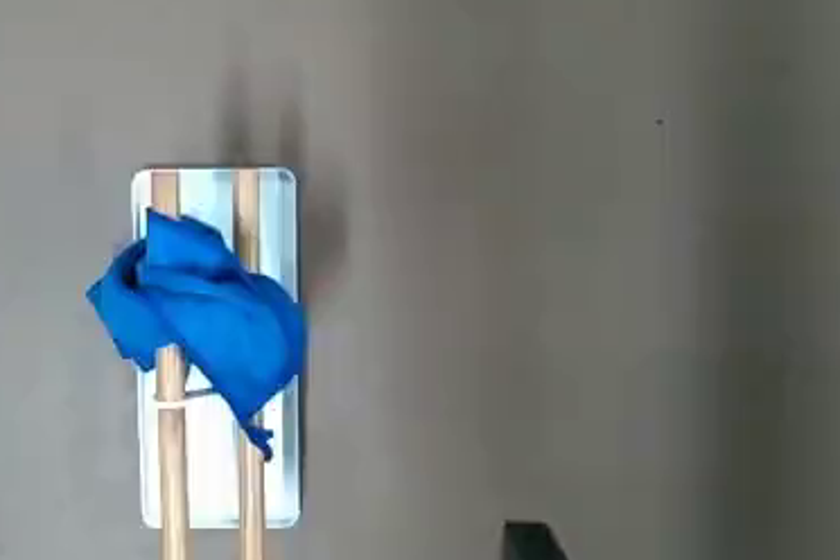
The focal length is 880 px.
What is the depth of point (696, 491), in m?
0.599
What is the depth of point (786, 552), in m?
0.603
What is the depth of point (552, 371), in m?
0.591
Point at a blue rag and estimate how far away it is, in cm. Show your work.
Pixel: (175, 290)
Endpoints: (119, 256), (291, 381)
Size in pixels = sqrt((291 - 119)^2 + (381 - 256)^2) = 213 px
Real size ≈ 11.1 cm
Distance from the camera = focal length * real size / size in pixels = 880 * 11.1 / 213 = 45.9 cm
